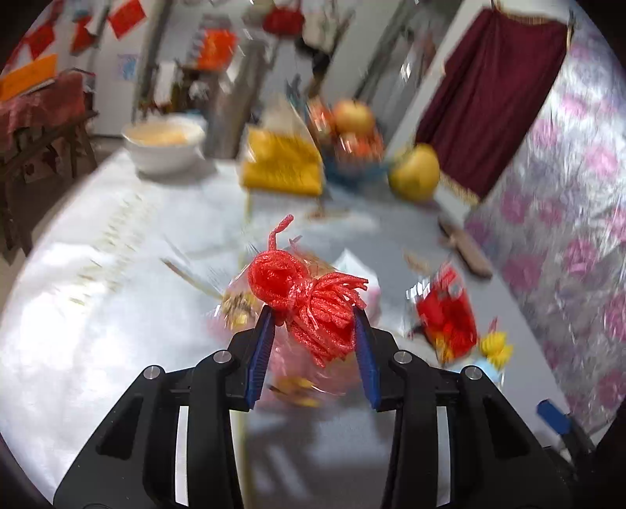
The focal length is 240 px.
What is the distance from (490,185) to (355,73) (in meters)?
1.77

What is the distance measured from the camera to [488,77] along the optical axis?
0.58 meters

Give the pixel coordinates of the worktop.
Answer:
[98, 313]

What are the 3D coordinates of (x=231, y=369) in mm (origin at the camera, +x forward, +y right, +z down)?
(69, -28, 39)

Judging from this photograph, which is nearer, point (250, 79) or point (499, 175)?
point (250, 79)

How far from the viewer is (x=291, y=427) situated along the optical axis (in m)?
0.13

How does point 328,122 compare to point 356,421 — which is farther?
point 328,122

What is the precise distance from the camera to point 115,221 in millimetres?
190

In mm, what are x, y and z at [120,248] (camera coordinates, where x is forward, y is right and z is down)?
(174, -183, -3)

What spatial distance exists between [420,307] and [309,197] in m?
0.23

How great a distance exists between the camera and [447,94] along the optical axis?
0.78 meters

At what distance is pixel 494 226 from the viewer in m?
0.59

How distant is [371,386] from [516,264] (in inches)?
28.14

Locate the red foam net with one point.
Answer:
[313, 305]

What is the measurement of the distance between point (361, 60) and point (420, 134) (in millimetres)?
1331

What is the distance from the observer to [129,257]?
6.80 inches

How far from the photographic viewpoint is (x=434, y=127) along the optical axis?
2.906 feet

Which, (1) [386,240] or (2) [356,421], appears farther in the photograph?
(1) [386,240]

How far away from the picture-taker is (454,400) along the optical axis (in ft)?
0.19
